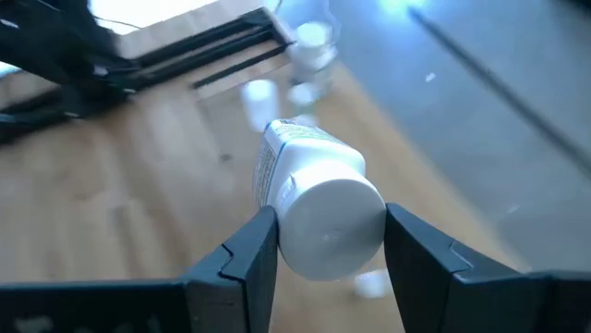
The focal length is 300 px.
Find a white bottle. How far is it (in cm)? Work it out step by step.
Location: (312, 52)
Opposite edges: (288, 53), (334, 61)
Size in pixels = sqrt((334 - 288)^2 + (61 - 53)^2) = 47 px
True size ≈ 5.4 cm
Depth = focal length * true size / size in pixels = 300 * 5.4 / 47 = 34.5 cm
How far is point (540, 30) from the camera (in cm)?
192.8
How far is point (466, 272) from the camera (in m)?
0.061
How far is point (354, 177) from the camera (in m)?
0.096
